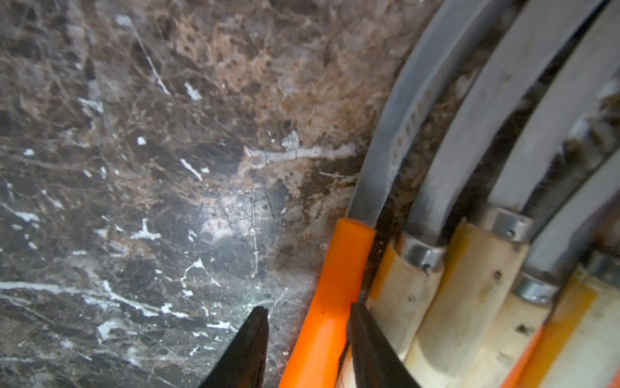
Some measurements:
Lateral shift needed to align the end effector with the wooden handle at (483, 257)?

2.3 inches to the right

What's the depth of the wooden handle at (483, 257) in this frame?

2.9 inches

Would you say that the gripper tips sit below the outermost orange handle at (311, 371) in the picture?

no

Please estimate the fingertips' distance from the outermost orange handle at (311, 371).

1.1 inches

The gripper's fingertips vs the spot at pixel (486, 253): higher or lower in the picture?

lower

